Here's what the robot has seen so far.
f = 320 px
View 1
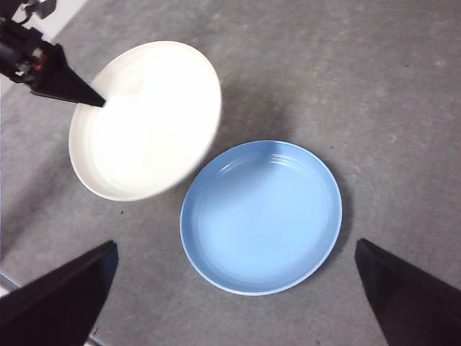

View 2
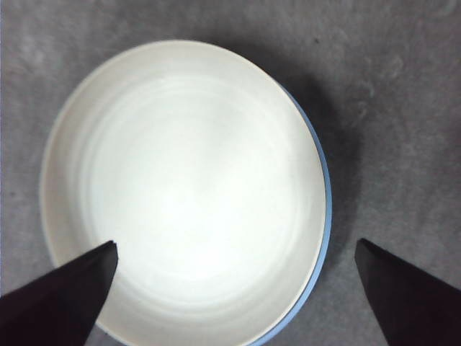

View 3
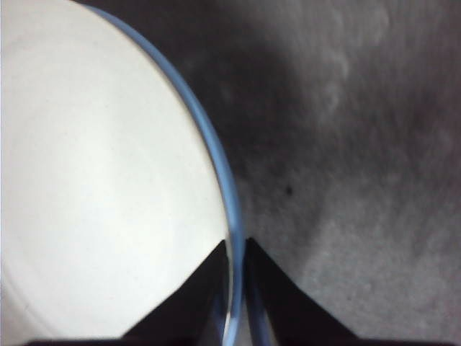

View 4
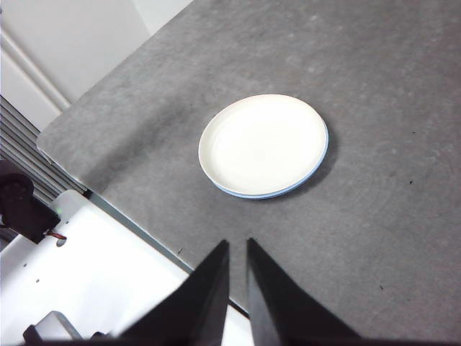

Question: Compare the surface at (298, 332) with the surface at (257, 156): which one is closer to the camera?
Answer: The surface at (298, 332)

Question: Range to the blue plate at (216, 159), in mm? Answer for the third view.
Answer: 116 millimetres

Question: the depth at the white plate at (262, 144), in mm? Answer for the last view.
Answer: 529 millimetres

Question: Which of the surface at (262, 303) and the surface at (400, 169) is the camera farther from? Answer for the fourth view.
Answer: The surface at (400, 169)

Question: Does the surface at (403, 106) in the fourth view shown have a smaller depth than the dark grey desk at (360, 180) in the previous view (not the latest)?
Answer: No

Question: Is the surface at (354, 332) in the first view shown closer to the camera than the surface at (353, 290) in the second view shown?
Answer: No

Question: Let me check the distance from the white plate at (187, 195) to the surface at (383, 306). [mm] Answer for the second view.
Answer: 159 millimetres

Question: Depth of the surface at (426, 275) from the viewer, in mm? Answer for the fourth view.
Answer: 357 millimetres

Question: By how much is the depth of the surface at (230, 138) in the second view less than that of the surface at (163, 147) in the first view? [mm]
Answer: 156 millimetres

